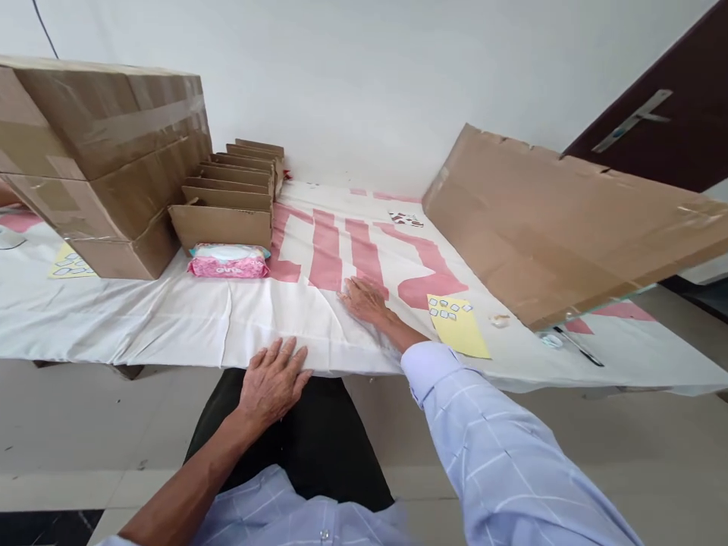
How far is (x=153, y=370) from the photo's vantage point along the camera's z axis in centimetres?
73.4

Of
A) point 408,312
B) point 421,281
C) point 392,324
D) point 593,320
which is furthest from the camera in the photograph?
point 593,320

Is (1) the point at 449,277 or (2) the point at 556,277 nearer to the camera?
(2) the point at 556,277

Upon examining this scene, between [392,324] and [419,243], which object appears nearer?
[392,324]

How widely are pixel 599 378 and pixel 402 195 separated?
112.5 cm

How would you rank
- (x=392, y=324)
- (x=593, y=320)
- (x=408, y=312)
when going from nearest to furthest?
1. (x=392, y=324)
2. (x=408, y=312)
3. (x=593, y=320)

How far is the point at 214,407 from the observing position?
417 millimetres

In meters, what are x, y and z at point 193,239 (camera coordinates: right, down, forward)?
(-0.401, -0.104, 0.510)

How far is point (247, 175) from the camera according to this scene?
64.2 cm

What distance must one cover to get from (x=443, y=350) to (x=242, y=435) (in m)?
0.330

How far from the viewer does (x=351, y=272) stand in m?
0.675

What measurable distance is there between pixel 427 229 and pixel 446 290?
41.3 cm

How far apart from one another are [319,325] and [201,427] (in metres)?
0.329

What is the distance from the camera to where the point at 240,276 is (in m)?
0.537

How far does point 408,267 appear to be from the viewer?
2.512ft

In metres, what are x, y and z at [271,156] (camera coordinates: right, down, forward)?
(-0.329, -0.549, 0.811)

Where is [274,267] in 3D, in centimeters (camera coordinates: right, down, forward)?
(-24.1, -2.1, 61.4)

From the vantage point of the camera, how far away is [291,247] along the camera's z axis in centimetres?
69.5

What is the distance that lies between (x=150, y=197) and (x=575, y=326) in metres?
1.125

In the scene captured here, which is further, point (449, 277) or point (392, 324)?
point (449, 277)

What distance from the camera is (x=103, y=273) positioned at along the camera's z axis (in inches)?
16.50

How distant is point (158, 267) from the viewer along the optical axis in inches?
19.00

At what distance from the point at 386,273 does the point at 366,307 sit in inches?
9.20
